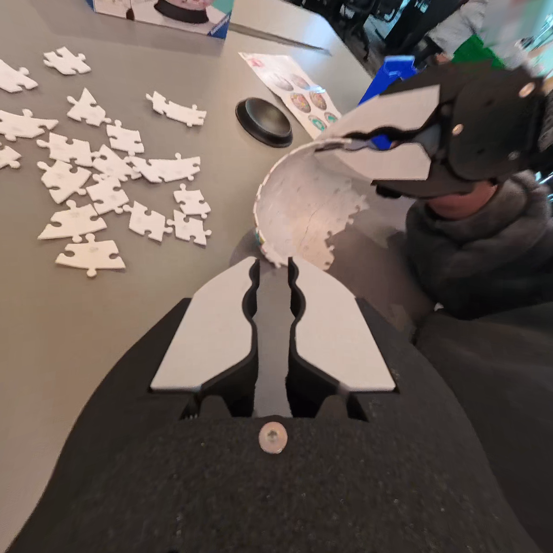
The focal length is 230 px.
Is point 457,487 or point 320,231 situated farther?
point 320,231

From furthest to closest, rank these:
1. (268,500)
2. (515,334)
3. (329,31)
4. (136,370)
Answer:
(329,31) > (515,334) > (136,370) > (268,500)

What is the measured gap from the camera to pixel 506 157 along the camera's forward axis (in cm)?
16.5

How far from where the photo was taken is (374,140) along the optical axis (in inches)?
17.82

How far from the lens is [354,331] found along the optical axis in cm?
7.9

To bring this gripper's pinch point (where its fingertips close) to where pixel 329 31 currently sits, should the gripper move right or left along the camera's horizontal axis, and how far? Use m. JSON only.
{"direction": "right", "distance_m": 0.154}

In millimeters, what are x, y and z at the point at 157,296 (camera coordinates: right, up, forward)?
(-95, -16, 184)

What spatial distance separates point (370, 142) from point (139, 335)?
50.7 cm

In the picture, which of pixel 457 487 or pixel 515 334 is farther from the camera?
pixel 515 334

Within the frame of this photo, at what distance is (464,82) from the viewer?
16.4cm

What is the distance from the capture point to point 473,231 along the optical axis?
0.257m

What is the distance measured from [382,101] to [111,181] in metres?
0.231

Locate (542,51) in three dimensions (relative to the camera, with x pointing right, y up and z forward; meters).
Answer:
(2.205, 1.862, 1.924)

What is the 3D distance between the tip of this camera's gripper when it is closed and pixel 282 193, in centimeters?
11.8

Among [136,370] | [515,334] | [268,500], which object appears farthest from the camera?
[515,334]

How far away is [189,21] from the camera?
337mm

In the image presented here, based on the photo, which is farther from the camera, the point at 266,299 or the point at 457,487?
the point at 266,299

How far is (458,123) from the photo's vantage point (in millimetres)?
167

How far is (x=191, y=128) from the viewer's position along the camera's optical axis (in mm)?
272

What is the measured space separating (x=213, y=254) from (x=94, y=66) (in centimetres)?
23.9

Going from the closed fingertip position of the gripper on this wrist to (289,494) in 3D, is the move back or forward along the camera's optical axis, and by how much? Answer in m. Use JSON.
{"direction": "back", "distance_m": 0.102}

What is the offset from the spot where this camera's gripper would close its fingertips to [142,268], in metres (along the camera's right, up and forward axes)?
(-0.106, -0.003, 0.044)

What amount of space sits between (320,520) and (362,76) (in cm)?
87.4

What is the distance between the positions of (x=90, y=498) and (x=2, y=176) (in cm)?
23.6

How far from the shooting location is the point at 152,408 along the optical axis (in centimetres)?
5.8

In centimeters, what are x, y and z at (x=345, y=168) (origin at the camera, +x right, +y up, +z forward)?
(5.8, 9.2, 19.7)

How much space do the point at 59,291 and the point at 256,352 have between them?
164 millimetres
